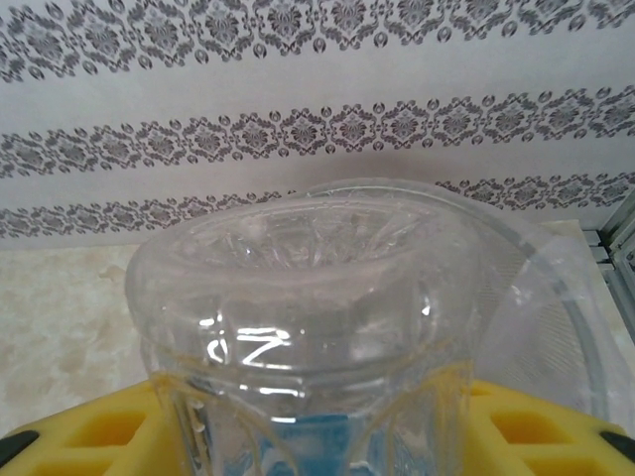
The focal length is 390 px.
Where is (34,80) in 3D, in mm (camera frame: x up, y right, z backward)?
(173, -304, -413)

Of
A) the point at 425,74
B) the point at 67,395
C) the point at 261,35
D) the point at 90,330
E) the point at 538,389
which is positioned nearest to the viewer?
the point at 538,389

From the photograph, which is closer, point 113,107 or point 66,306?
point 113,107

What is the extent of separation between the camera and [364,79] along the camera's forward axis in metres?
0.41

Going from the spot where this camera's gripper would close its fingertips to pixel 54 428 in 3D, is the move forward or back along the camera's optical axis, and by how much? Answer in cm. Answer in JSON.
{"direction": "back", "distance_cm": 2.9}

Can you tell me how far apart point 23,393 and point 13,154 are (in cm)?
32.4

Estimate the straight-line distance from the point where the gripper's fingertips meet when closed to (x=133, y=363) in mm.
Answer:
533

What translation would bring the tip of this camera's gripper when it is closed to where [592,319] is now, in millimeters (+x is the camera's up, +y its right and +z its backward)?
(-10, 160, -132)

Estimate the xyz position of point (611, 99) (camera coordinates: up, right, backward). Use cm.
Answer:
(15.6, 32.2, -42.2)

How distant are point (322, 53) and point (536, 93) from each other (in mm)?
235

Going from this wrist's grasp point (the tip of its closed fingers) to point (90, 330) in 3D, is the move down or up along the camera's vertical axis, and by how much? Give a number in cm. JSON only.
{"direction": "down", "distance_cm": 9.7}

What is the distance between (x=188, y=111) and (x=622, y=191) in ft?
1.93

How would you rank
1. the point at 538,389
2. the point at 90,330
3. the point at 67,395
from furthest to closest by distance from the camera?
the point at 90,330 → the point at 67,395 → the point at 538,389

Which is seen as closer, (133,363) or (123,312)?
(133,363)

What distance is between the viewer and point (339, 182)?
321 mm

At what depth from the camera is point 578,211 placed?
1.899 ft

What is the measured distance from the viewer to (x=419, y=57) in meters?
0.39

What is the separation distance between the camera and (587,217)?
589mm

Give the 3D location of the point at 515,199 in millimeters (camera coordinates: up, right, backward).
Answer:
(61, 284, -558)

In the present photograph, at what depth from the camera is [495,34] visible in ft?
1.20

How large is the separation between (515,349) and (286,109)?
1.082 feet

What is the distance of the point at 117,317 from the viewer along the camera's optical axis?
58.3 centimetres

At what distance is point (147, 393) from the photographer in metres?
0.08

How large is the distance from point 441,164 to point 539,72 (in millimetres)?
146

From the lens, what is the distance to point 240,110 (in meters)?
0.44

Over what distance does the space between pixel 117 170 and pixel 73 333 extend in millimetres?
258

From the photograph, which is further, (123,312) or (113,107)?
(123,312)
